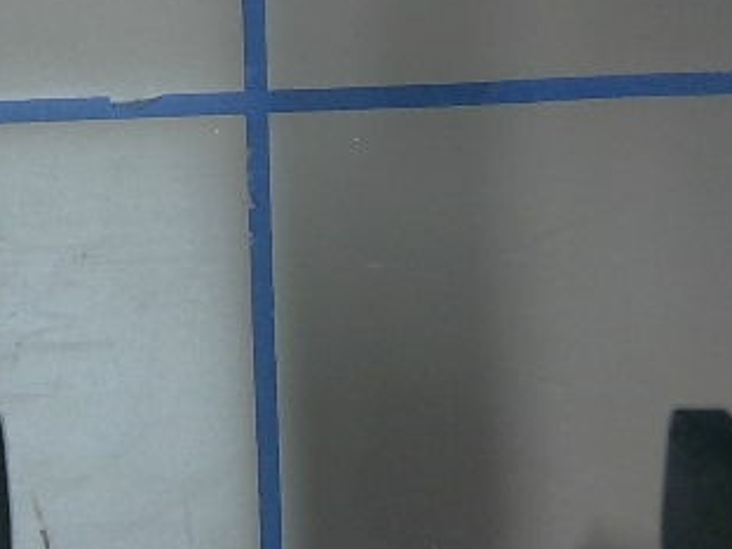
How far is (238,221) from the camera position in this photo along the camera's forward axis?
474mm

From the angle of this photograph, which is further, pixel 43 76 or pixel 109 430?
pixel 109 430

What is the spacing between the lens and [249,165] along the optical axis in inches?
18.51

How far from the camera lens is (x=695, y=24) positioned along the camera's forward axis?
0.478 meters

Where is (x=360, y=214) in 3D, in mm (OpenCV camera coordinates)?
(-3, -26, 479)

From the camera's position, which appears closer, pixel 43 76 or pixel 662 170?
pixel 43 76

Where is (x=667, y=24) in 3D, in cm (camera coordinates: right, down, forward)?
(12.9, -10.7, 47.7)

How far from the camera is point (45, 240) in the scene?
467mm

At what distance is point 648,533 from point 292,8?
0.283 metres

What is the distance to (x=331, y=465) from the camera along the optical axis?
0.499 m

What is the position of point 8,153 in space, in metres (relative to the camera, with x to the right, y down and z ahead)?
(-0.154, -0.051, 0.459)

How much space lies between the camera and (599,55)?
47.6cm

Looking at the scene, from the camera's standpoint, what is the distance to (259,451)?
19.47 inches

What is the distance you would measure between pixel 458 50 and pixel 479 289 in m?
0.105

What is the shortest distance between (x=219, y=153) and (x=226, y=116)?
17mm

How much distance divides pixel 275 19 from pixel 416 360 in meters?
0.161

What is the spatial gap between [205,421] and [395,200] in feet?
0.422

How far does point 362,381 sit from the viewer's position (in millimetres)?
493

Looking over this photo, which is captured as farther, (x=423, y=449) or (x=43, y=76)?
(x=423, y=449)

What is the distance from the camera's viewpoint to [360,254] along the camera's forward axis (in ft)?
1.582

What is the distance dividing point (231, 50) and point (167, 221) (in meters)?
0.079
